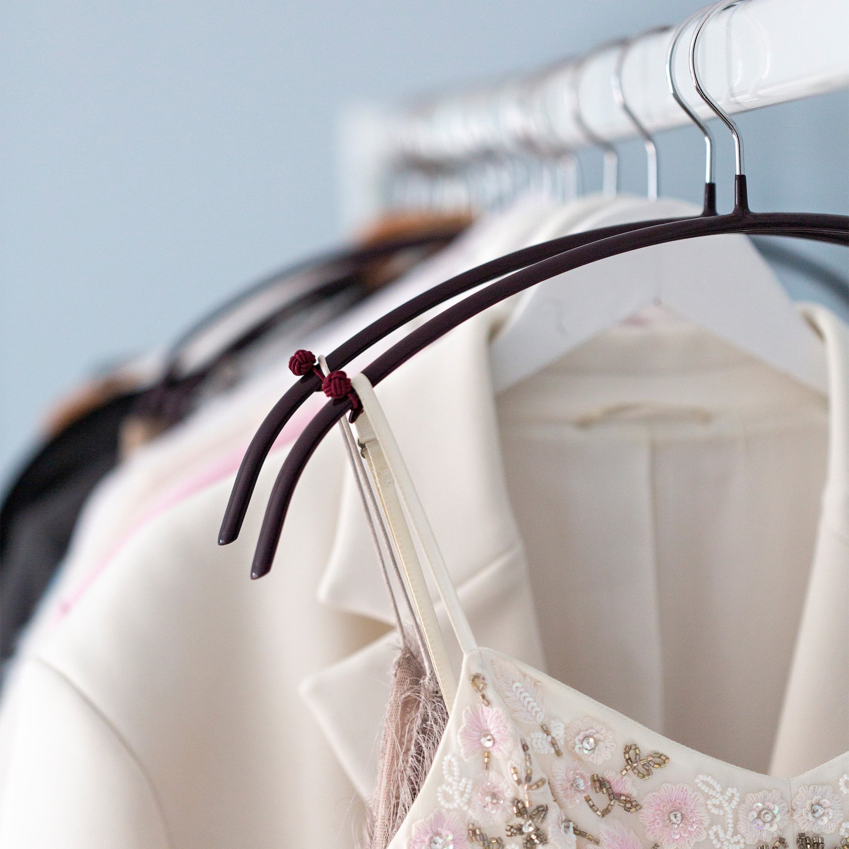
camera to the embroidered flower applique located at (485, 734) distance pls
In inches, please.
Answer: 19.3
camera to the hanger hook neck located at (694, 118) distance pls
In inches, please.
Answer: 22.9
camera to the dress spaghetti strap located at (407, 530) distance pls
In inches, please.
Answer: 19.8
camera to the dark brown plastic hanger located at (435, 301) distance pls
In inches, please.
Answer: 20.1
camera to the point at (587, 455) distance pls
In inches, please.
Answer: 26.8
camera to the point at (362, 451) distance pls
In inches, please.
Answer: 20.0
